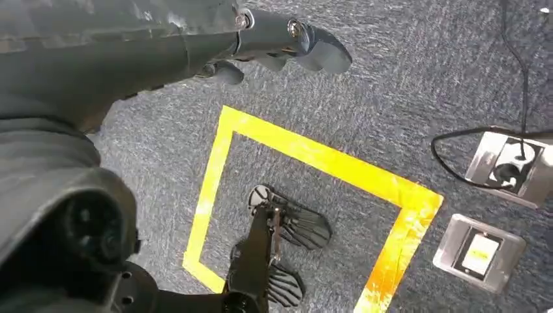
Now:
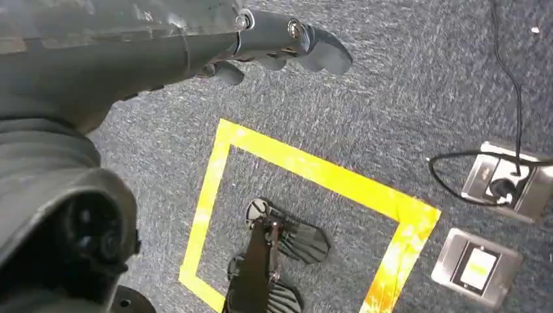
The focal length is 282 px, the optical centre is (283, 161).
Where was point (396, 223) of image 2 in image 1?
[398, 209]
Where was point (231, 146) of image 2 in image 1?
[234, 133]
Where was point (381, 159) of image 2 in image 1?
[384, 145]
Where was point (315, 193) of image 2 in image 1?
[318, 180]
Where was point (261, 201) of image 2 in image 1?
[263, 188]
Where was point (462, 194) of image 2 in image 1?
[466, 178]
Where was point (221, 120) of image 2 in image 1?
[224, 107]
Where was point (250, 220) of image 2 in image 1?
[253, 206]
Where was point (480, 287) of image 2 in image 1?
[482, 272]
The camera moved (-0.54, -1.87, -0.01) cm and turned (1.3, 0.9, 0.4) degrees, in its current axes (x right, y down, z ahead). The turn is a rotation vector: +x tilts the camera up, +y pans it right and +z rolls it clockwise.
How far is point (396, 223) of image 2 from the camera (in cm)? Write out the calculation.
In image 1: (398, 209)
Lens distortion: small
Corrected for the turn = (398, 209) rotated by (-1.3, -0.9, -0.4) degrees = (394, 214)
Parallax in y = 214 - 223 = -9 px, too small to triangulate
Depth ≈ 60.8 cm
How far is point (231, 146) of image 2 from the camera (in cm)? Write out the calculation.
In image 1: (234, 133)
Lens distortion: small
Corrected for the turn = (234, 133) rotated by (-1.3, -0.9, -0.4) degrees = (229, 140)
Parallax in y = 140 - 146 = -6 px, too small to triangulate
Depth ≈ 81.4 cm
